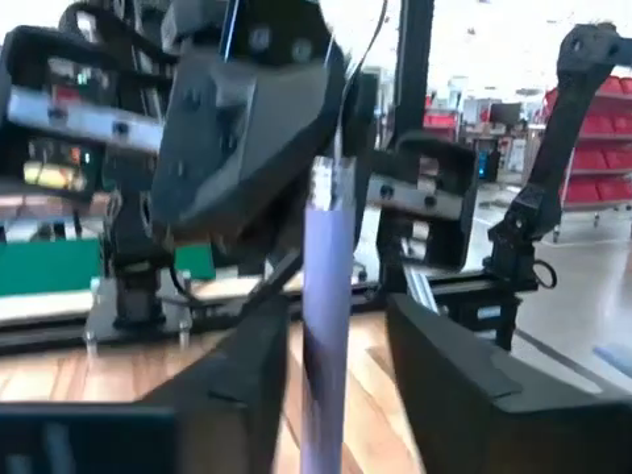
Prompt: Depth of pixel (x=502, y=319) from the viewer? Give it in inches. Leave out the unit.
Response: 28.0

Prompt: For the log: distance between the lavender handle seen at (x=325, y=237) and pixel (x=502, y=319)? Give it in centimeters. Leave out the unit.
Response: 70.1

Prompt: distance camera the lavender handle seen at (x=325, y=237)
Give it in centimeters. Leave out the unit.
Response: 9.4

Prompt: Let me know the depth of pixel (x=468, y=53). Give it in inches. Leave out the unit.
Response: 189.7

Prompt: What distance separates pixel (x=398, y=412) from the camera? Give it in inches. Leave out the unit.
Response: 16.6

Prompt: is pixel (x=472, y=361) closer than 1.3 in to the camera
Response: no

